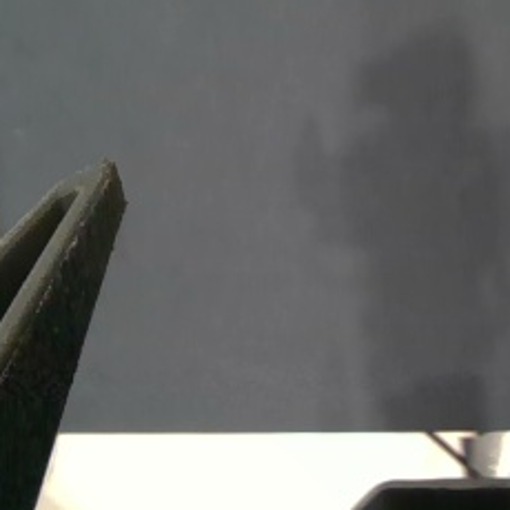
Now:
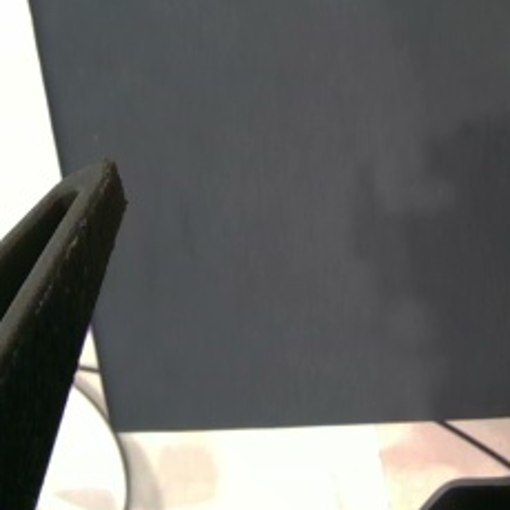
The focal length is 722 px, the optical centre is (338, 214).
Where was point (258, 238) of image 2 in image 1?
[195, 242]
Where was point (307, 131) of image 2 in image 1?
[252, 134]
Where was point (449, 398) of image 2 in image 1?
[386, 411]
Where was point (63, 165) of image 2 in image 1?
out of view
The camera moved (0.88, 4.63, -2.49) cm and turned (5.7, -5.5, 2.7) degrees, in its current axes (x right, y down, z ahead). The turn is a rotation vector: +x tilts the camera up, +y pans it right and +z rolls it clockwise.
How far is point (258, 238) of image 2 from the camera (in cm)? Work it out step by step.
Same point in image 1: (195, 242)
Lens distortion: small
With the camera's turn undone = (195, 242) rotated by (-5.7, 5.5, -2.7) degrees = (268, 319)
Parallax in y = 319 − 238 = 81 px
Pixels from centre = 319 − 214 = 105 px
Depth = (focal length × move down − pixels from centre × move ahead) / parallax = (722 × 4.63 − 105 × (-2.49)) / 81 = (3342.86 − (-261.45)) / 81 = 3604.31 / 81 = 44.5 cm
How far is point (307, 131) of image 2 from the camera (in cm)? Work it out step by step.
Same point in image 1: (252, 134)
Lens distortion: small
With the camera's turn undone = (252, 134) rotated by (-5.7, 5.5, -2.7) degrees = (320, 209)
Parallax in y = 209 − 131 = 78 px
Pixels from centre = 209 − 214 = -5 px
Depth = (focal length × move down − pixels from centre × move ahead) / parallax = (722 × 4.63 − (-5) × (-2.49)) / 78 = (3342.86 − 12.45) / 78 = 3330.41 / 78 = 42.7 cm
